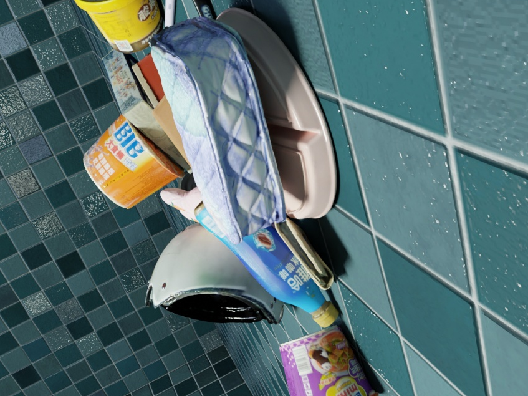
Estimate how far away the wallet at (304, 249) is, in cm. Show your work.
Opposite edges: (282, 221), (331, 287)
Physical size ≈ 9.1 cm
Size in the image = √((331 - 282)² + (287 - 221)²) = 82 px
Focal length ≈ 570 px
Distance from the camera = focal length · physical size / size in the image = 570 · 9.1 / 82 = 63.3 cm
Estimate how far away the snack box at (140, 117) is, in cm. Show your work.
Opposite edges: (120, 52), (184, 170)
Physical size ≈ 23.0 cm
Size in the image = √((184 - 120)² + (170 - 52)²) = 134 px
Distance from the camera = focal length · physical size / size in the image = 570 · 23.0 / 134 = 97.8 cm
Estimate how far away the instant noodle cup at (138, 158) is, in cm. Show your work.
Opposite edges: (101, 134), (161, 189)
Physical size ≈ 13.6 cm
Size in the image = √((161 - 101)² + (189 - 134)²) = 81 px
Distance from the camera = focal length · physical size / size in the image = 570 · 13.6 / 81 = 95.7 cm
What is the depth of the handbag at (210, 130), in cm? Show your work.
Opposite edges: (187, 19), (260, 231)
Physical size ≈ 21.1 cm
Size in the image = √((260 - 187)² + (231 - 19)²) = 224 px
Distance from the camera = focal length · physical size / size in the image = 570 · 21.1 / 224 = 53.7 cm
